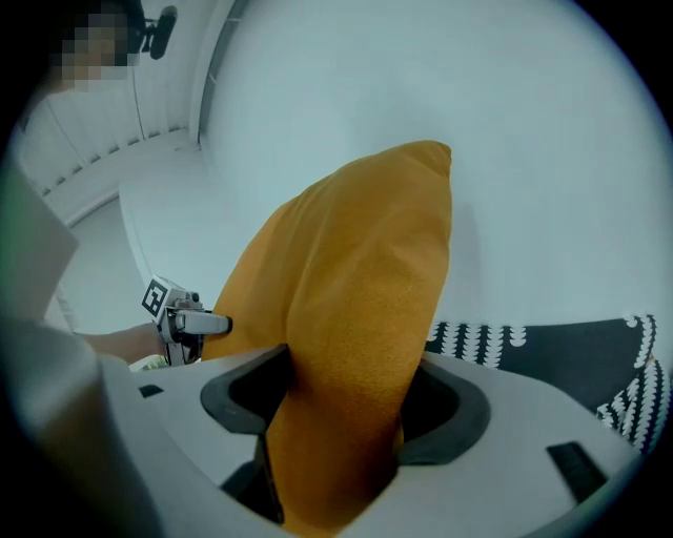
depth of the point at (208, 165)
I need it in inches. Roughly 46.4in from the viewpoint.
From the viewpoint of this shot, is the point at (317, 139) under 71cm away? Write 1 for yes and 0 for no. 1
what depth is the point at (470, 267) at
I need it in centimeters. Around 34.7cm.
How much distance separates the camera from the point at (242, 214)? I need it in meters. About 1.049m.
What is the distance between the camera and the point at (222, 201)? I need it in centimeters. It's about 123.4cm away.
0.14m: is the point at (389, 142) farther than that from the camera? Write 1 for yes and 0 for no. 1
